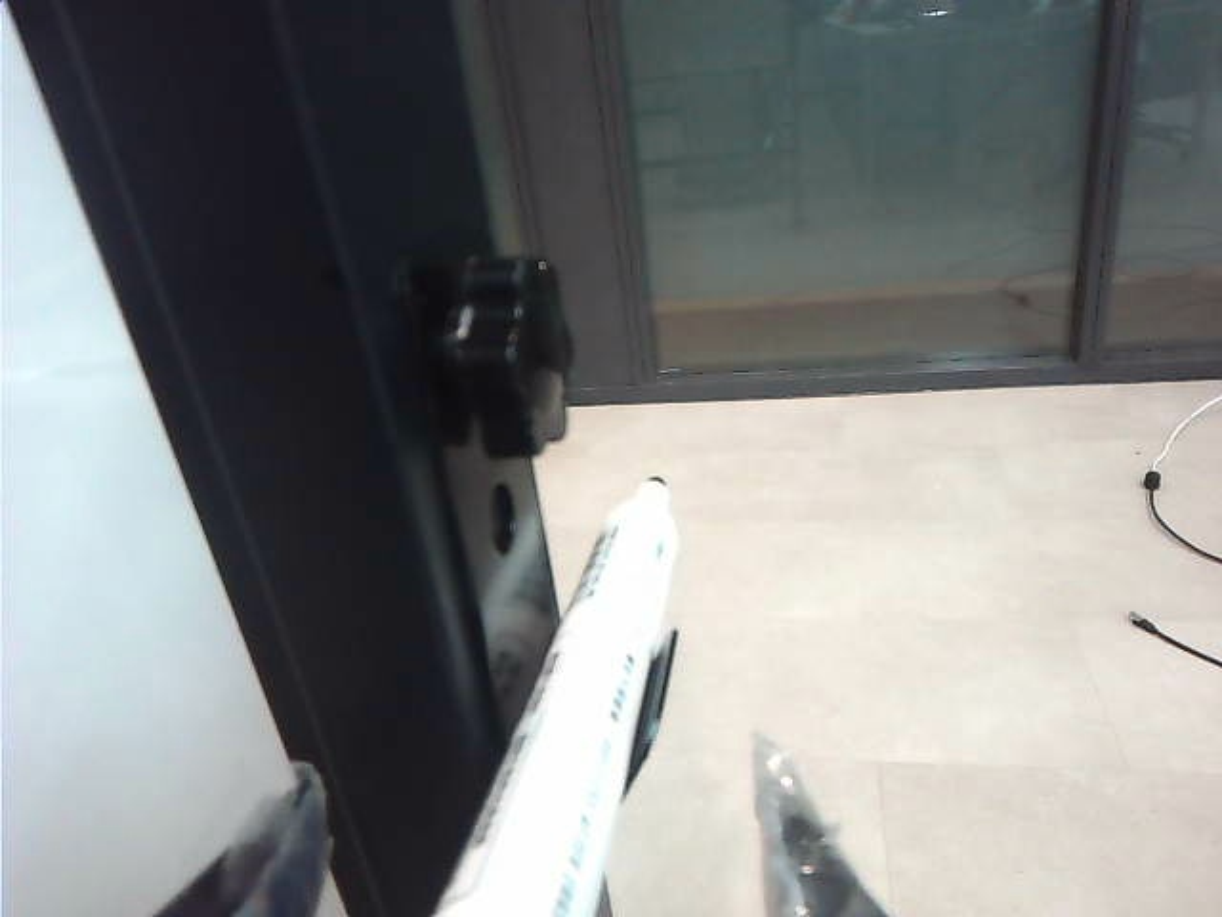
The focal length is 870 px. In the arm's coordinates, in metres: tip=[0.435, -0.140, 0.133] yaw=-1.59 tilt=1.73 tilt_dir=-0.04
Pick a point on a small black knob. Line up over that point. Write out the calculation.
Small black knob: at (506, 339)
Going straight down, the gripper lands at: (542, 800)
Offset right in the image ≈ 0.002 m
Offset up in the image ≈ 0.014 m
Image right, in the arm's axes = (cos(yaw), sin(yaw)) = (cos(-1.59), sin(-1.59)) = (-0.019, -1.000)
Image up, in the arm's axes = (-sin(yaw), cos(yaw)) = (1.000, -0.019)
Move = offset right × image right + offset up × image up = 0.002 × (-0.019, -1.000) + 0.014 × (1.000, -0.019) = (0.014, -0.002) m
Target = tip + move = (0.435, -0.140) + (0.014, -0.002) = (0.449, -0.142) m
Distance to move = √(0.014² + (-0.002)²) = 0.014 m
Lined up before moving (within 0.02 m)? 0.014 < 0.02, so yes
